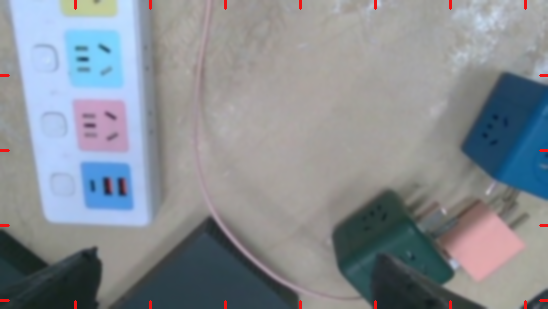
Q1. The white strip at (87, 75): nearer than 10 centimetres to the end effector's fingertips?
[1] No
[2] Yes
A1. 1

